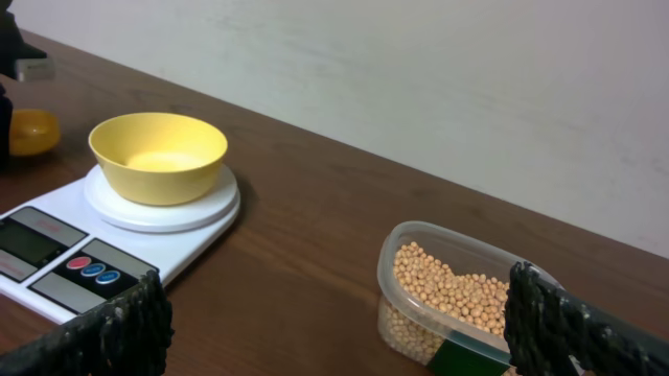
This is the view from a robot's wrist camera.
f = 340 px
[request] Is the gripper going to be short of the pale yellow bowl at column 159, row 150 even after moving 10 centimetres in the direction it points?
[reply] yep
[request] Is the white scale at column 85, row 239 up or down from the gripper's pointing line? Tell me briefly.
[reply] It's down.
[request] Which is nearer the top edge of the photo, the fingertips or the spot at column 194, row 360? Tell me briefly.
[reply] The fingertips are nearer the top of the photo than the spot at column 194, row 360.
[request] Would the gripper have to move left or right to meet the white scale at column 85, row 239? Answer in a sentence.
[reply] In this image, the white scale at column 85, row 239 sits on the gripper's left.
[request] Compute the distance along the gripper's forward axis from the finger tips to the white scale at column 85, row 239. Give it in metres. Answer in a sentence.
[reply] Measured along the approach axis, the fingertips are short of the white scale at column 85, row 239 by 0.16 metres.
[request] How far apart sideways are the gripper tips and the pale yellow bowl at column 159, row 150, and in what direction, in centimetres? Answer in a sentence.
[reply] To line the gripper up with the pale yellow bowl at column 159, row 150, it needs to move 18 centimetres left.
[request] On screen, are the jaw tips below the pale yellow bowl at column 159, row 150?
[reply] Yep.
